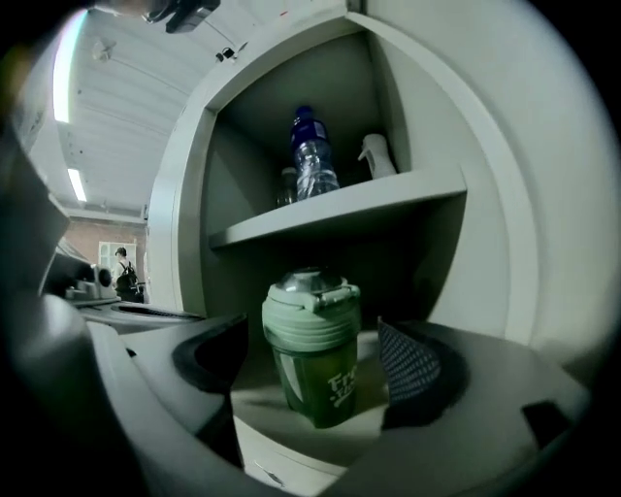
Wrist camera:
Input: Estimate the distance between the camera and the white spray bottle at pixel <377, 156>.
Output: 25.1 centimeters
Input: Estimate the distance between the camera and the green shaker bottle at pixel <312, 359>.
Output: 9.1 centimeters
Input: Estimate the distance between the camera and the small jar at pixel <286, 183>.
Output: 32.6 centimeters
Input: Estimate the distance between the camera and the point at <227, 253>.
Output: 21.4 centimeters
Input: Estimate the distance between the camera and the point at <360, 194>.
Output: 10.2 centimeters
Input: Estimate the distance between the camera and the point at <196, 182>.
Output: 14.9 centimeters
